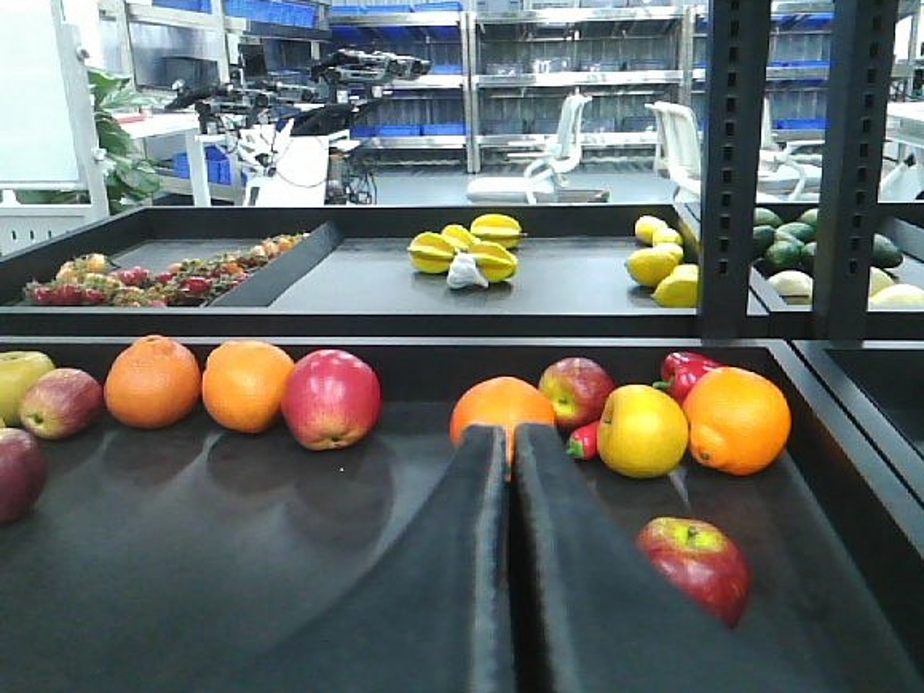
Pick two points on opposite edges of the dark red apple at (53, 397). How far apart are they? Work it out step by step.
Actual size ≈ 6.4 cm
Edges: (36, 380), (83, 427)
Apparent size = √((83 − 36)² + (427 − 380)²) = 66 px
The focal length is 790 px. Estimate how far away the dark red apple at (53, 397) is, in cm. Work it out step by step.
Depth = focal length × actual size / apparent size = 790 × 6.4 / 66 = 76.6 cm
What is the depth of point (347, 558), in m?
0.61
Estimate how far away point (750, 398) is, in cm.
70.2
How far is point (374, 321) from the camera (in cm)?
87.6
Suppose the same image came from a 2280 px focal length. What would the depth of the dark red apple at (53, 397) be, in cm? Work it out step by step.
Depth = focal length × actual size / apparent size = 2280 × 6.4 / 66 = 221.1 cm
